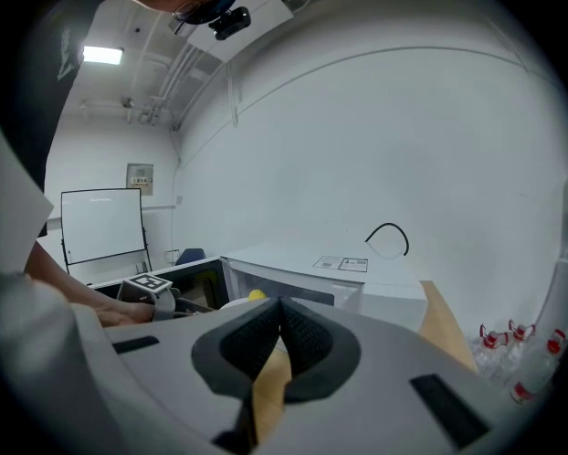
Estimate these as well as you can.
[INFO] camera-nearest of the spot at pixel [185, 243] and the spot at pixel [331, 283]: the spot at pixel [331, 283]
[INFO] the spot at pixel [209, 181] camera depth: 4 feet
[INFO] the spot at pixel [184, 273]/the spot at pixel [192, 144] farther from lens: the spot at pixel [192, 144]
